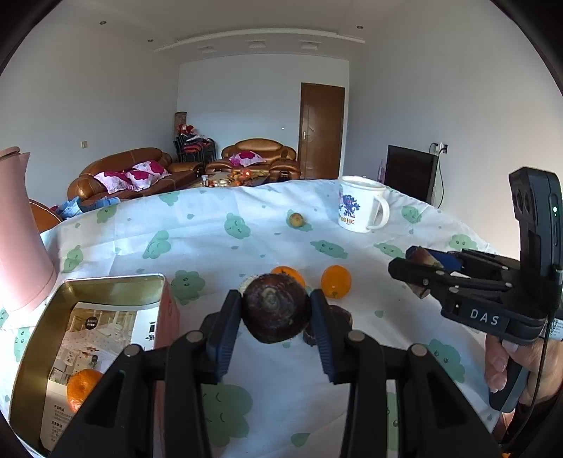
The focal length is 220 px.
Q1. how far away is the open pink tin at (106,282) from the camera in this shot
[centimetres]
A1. Looks like 17.4 cm.

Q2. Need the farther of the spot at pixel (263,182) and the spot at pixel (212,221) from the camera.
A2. The spot at pixel (263,182) is more distant.

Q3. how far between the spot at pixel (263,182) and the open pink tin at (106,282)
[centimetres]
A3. I get 211.9 cm.

